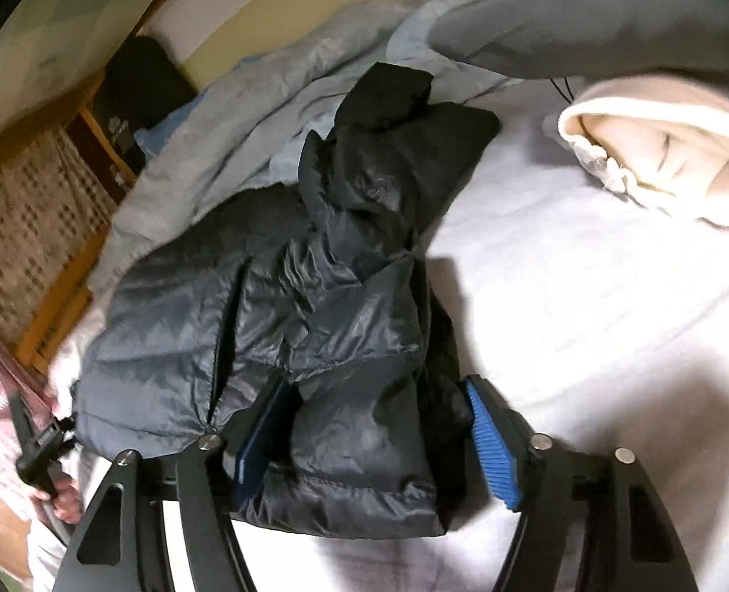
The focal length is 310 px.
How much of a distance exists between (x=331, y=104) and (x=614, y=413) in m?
0.63

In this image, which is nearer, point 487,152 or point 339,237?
point 339,237

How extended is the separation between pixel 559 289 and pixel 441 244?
0.266 ft

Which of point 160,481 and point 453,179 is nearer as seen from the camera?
point 160,481

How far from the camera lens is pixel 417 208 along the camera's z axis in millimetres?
188

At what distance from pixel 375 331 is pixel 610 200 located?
15.0cm

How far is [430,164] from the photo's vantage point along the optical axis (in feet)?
0.67

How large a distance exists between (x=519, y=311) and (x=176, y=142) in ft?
2.99

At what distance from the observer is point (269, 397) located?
0.324ft

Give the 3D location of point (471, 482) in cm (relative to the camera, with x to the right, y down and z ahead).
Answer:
(3.8, 6.7, 9.3)

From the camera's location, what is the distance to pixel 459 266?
6.47 inches

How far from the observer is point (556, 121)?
8.22 inches

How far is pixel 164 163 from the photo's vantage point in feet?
2.24

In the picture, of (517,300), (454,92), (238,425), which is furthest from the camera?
(454,92)

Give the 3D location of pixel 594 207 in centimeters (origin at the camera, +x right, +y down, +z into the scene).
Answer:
(12.7, -5.0, 13.3)

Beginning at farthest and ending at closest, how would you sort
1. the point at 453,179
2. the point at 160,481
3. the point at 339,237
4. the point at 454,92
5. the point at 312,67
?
the point at 312,67
the point at 454,92
the point at 453,179
the point at 339,237
the point at 160,481

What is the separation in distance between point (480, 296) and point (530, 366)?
0.05 metres

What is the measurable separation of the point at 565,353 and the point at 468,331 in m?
0.05

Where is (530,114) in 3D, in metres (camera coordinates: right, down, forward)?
(0.168, -0.188, 0.246)

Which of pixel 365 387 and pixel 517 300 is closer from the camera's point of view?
pixel 365 387

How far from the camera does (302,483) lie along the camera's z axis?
0.09 metres

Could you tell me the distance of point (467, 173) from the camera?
0.729ft

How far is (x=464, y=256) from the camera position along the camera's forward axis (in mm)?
167
